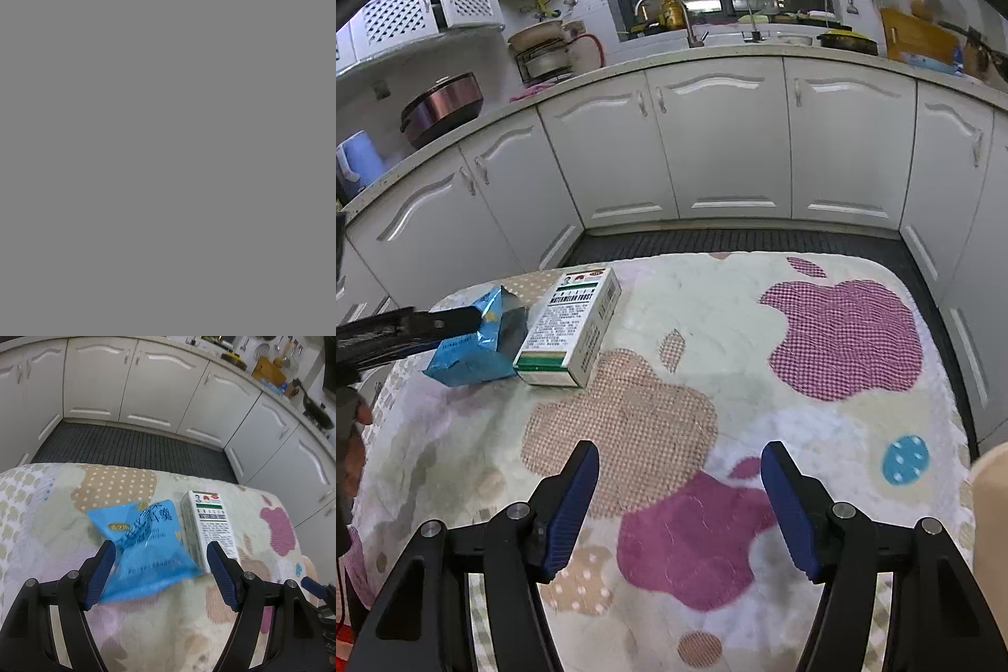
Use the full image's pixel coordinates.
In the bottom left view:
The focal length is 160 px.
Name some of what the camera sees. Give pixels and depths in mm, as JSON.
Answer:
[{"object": "patterned blanket", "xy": [34, 543], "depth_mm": 122}, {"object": "crumpled blue plastic wrapper", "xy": [146, 543], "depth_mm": 116}, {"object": "dark floor mat", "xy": [132, 444], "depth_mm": 1026}]

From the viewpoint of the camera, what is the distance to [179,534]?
13.6 centimetres

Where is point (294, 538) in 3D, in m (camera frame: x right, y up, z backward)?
(0.301, -0.079, -0.280)

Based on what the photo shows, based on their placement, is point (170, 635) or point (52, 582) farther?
point (170, 635)

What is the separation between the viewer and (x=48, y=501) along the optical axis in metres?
0.150

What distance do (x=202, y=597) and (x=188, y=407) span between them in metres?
1.153

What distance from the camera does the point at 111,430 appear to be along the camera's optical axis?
104.7 centimetres

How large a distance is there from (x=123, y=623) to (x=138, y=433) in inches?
47.51

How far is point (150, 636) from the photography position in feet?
0.382

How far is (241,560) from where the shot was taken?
199mm

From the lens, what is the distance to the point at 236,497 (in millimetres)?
264

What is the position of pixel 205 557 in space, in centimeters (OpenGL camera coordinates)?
(3.9, -5.4, -15.3)

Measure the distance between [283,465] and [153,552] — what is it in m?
0.942

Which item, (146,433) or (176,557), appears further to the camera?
(146,433)

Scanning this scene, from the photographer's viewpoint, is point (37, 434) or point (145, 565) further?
point (37, 434)

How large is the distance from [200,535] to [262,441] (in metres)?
1.035

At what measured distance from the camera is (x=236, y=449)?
1.154 metres

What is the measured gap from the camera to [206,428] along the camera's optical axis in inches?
45.03
